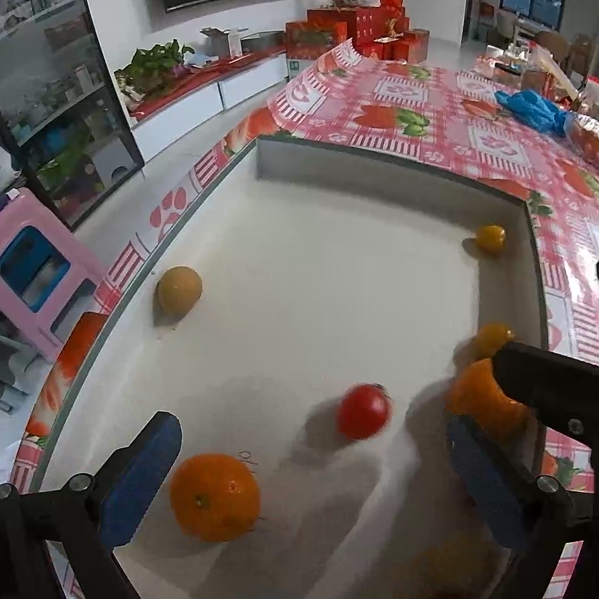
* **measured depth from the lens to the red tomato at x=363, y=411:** 12.6 centimeters
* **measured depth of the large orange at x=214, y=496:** 10.1 centimeters
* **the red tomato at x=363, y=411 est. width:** 2.4 centimeters
